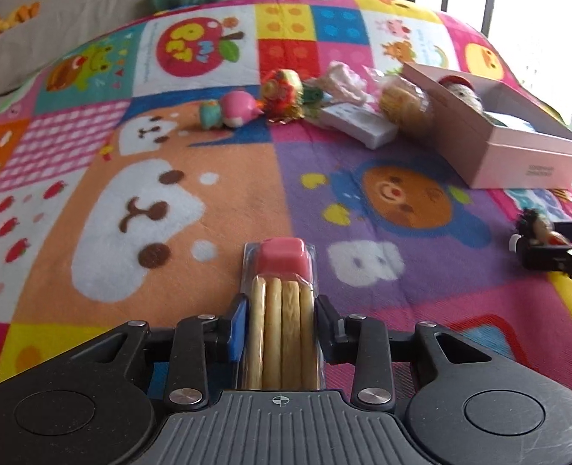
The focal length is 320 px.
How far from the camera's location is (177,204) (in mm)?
229

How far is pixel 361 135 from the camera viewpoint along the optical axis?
30.3 centimetres

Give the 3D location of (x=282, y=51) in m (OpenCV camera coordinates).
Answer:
(-0.004, -0.289, 0.454)

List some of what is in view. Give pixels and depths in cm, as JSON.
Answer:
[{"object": "pink toy", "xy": [231, 110], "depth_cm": 30.4}, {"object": "pink dip cup", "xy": [283, 257], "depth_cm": 16.3}, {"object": "pink box", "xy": [526, 157], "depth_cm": 24.4}, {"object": "white carton", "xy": [357, 125], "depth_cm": 30.3}, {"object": "colourful toy", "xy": [283, 89], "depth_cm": 31.8}]

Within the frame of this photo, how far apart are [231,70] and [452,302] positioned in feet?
1.429

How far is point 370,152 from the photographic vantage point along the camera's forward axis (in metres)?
0.301

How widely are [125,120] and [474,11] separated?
3.165 m

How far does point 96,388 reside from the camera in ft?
0.183

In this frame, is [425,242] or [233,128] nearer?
[425,242]

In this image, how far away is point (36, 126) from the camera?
37.7 centimetres

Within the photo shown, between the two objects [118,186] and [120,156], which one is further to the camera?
[120,156]

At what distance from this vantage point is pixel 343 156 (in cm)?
29.3

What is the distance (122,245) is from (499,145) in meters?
0.316

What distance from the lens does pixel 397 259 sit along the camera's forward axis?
20.1 centimetres

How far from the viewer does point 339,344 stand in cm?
9.9

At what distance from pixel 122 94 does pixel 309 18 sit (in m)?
0.339

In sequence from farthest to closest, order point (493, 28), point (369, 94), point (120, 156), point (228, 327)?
point (493, 28) > point (369, 94) > point (120, 156) > point (228, 327)

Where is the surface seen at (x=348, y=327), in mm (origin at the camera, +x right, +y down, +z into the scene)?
(21, 33, 105)
